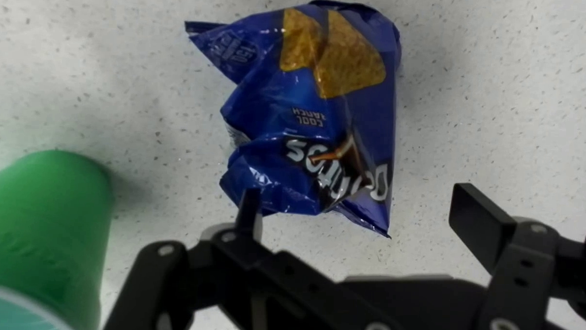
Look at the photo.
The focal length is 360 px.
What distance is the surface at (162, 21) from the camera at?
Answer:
18.0 centimeters.
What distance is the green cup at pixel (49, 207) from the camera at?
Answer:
13.7 centimeters.
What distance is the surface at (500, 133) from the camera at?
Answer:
26.3 centimeters.
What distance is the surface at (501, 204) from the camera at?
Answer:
29.6 centimeters.
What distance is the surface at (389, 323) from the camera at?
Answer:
7.3 centimeters.
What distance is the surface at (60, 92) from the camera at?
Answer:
18.2 centimeters.
